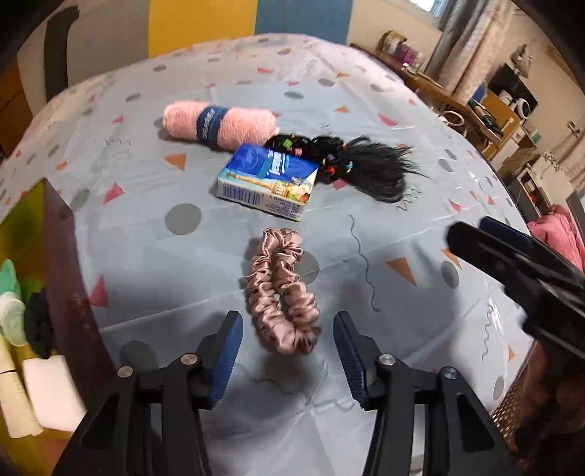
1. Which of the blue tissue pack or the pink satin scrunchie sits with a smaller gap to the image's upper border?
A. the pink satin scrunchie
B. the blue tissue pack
B
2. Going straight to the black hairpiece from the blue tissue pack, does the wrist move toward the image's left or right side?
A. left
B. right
B
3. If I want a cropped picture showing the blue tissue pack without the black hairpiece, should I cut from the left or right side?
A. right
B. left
A
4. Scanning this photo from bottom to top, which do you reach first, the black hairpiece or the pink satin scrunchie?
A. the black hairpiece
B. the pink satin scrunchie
B
